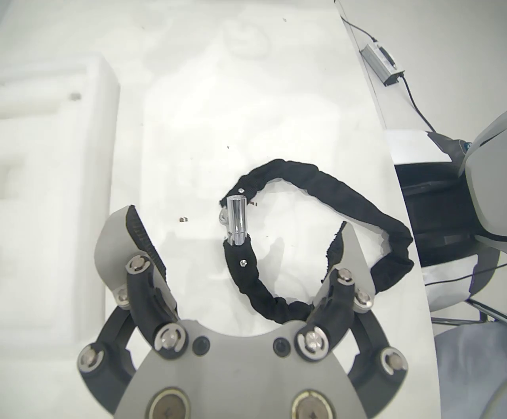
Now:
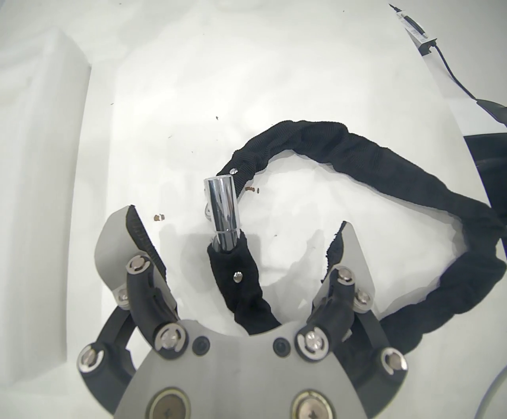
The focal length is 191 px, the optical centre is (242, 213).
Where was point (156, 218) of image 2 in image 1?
[181, 220]
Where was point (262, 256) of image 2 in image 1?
[258, 250]
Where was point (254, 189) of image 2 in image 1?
[253, 203]
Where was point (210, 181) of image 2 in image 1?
[234, 200]
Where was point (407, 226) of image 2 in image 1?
hidden
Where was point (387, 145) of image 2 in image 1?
[343, 179]
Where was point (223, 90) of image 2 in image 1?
[232, 125]
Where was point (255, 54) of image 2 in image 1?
[257, 99]
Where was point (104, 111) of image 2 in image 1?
[135, 129]
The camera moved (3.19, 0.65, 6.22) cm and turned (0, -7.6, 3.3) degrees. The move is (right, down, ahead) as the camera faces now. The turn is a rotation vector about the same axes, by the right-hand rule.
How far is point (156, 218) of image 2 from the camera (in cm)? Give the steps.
In image 1: (181, 220)
Lens distortion: small
Corrected for the turn = (181, 220) rotated by (0, 7.6, -3.3) degrees = (208, 222)
Disparity in x = 208 - 156 = 52 px
Pixels from centre = 208 - 242 = -34 px
Depth = (focal length · move right - pixels from centre · move ahead) / disparity = (191 · 3.19 - (-34) · 6.22) / 52 = (609.29 - (-211.48)) / 52 = 820.77 / 52 = 15.8 cm
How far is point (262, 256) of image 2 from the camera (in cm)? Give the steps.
In image 1: (258, 250)
Lens distortion: small
Corrected for the turn = (258, 250) rotated by (0, 7.6, -3.3) degrees = (286, 249)
Disparity in x = 286 - 262 = 24 px
Pixels from centre = 286 - 242 = 44 px
Depth = (focal length · move right - pixels from centre · move ahead) / disparity = (191 · 3.19 - 44 · 6.22) / 24 = (609.29 - 273.68) / 24 = 335.61 / 24 = 14.0 cm
